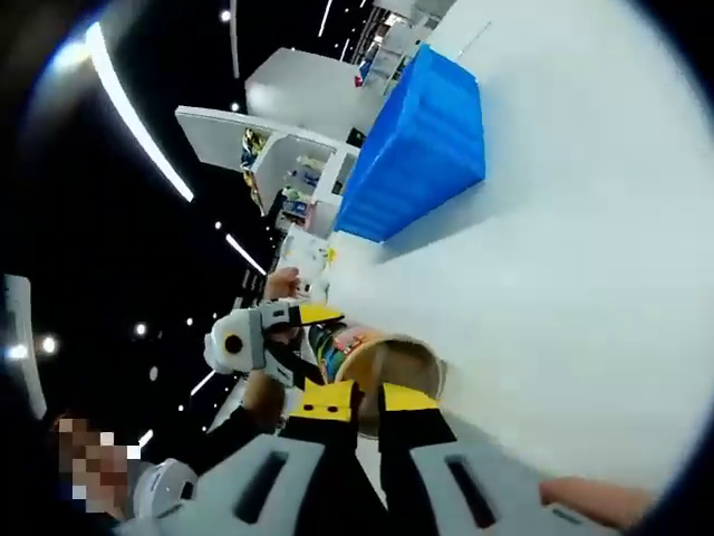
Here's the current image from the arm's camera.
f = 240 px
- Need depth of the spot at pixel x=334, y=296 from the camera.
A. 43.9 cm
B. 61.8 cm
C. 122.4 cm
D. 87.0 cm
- B
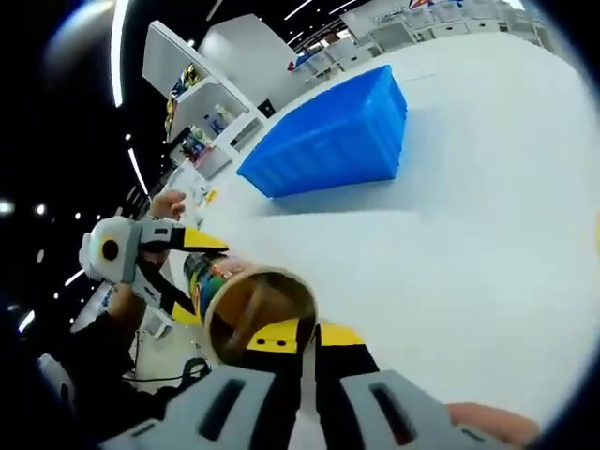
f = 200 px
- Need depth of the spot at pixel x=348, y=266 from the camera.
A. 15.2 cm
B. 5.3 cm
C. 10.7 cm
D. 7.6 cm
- A
